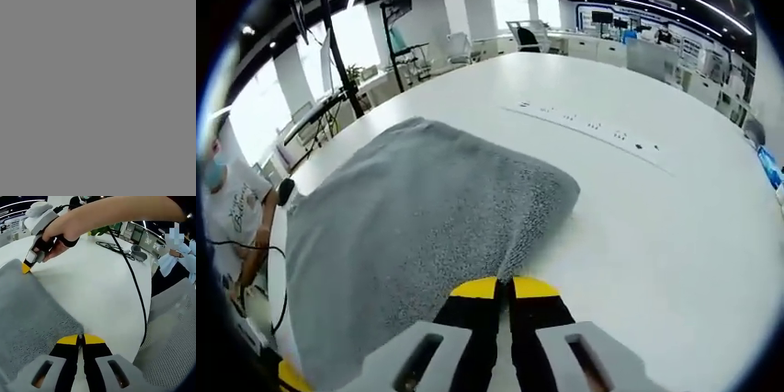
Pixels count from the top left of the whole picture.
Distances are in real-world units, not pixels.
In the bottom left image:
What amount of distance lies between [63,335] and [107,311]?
0.106 m

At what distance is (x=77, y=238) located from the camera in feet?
0.479

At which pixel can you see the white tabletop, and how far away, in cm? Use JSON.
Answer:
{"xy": [95, 282], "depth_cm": 24.6}

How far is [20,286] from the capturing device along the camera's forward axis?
0.455 feet

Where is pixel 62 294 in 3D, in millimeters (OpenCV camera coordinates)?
(-80, 0, 184)

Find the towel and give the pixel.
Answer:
[5, 318]

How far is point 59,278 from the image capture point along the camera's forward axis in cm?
21.7

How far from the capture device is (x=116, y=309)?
199 millimetres

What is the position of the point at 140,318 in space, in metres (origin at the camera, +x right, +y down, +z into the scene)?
(0.113, 0.061, 0.202)

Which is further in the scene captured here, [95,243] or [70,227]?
[95,243]

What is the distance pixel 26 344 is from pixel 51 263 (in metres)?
0.270

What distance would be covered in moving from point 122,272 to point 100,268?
9.3cm

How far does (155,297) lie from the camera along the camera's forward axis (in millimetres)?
271

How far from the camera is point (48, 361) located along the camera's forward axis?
4.5cm

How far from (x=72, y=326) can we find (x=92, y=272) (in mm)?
198

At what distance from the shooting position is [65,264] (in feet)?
0.892

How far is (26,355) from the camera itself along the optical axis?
66 millimetres

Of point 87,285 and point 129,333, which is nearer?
point 129,333

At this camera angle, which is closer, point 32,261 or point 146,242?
point 32,261
